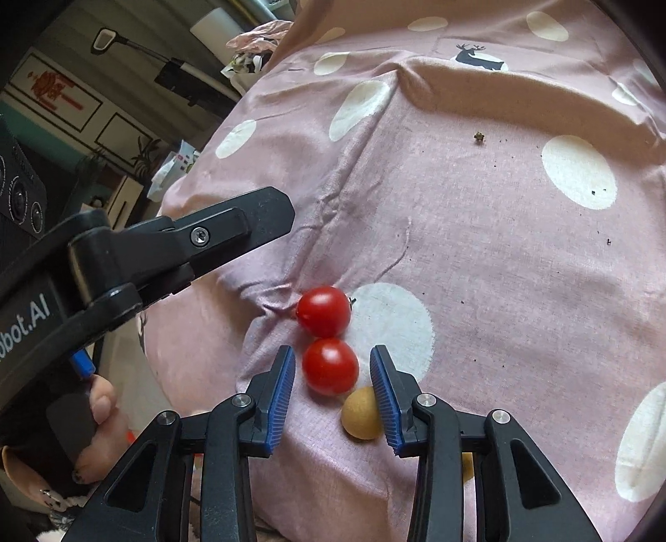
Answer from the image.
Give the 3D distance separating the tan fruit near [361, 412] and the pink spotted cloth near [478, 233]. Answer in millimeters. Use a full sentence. The direct distance between the tan fruit near [361, 412] and the pink spotted cloth near [478, 233] works out to 113 mm.
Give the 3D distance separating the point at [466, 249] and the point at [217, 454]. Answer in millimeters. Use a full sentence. The direct distance between the point at [466, 249] and the point at [217, 454] works out to 144 mm.
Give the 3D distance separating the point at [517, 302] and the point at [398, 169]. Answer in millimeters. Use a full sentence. The direct distance between the point at [517, 302] and the point at [398, 169] works out to 115 mm.
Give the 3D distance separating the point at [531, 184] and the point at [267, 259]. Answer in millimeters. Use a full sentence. The direct distance between the point at [531, 184] and the point at [267, 259] works out to 180 mm.
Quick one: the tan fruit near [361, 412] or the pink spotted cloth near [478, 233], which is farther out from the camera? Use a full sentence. Between the pink spotted cloth near [478, 233] and the tan fruit near [361, 412], the one lying at greater depth is the pink spotted cloth.
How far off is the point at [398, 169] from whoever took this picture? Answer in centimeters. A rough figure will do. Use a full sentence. From the viewpoint of this photo, the point at [398, 169] is 16 cm away.
